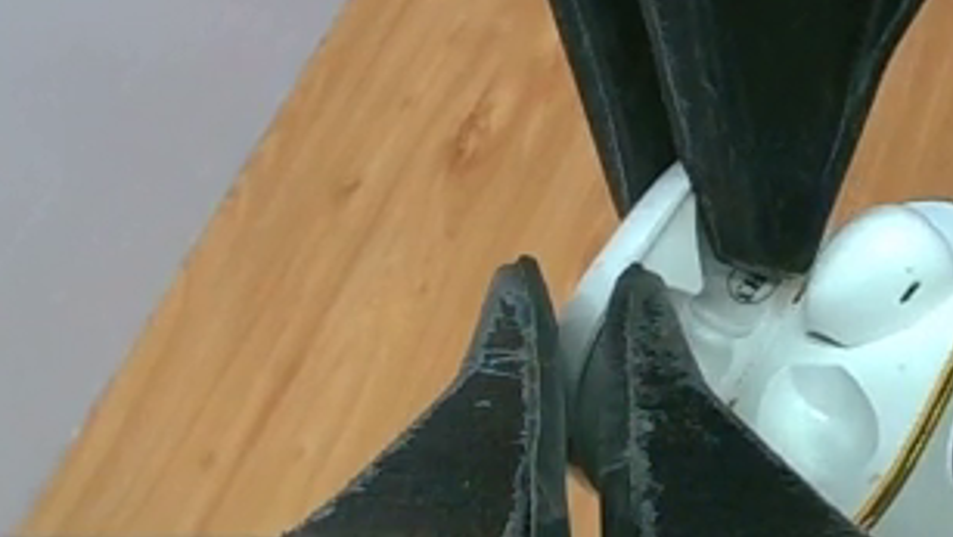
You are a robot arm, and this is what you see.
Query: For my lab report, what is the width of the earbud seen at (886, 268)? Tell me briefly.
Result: The earbud seen at (886, 268): about 0.7 inches.
